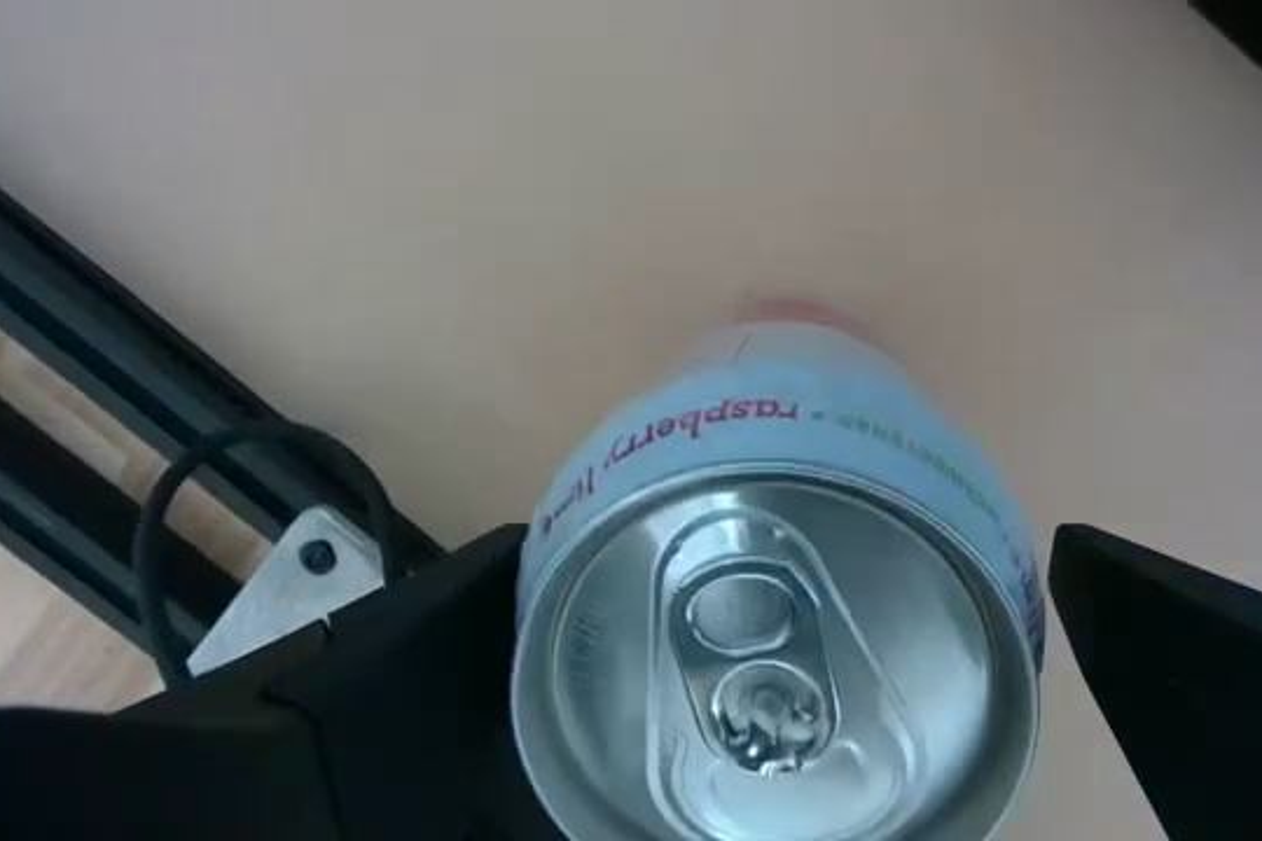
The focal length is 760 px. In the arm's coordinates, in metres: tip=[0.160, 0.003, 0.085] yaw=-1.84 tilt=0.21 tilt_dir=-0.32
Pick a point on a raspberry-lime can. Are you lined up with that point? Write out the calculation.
Raspberry-lime can: at (779, 666)
Where the gripper would land: (797, 559)
Offset right in the image ≈ -0.005 m
Offset up in the image ≈ -0.004 m
Image right, in the arm's axes = (cos(yaw), sin(yaw)) = (cos(-1.84), sin(-1.84)) = (-0.266, -0.964)
Image up, in the arm's axes = (-sin(yaw), cos(yaw)) = (0.964, -0.266)
Move = offset right · image right + offset up · image up = -0.005 · (-0.266, -0.964) + (-0.004) · (0.964, -0.266) = (-0.003, 0.006) m
Goal = tip + move = (0.160, 0.003) + (-0.003, 0.006) = (0.157, 0.009) m
Length of the move = √((-0.003)² + 0.006²) = 0.007 m
Lined up (within 0.02 m)? 0.007 < 0.02, so yes
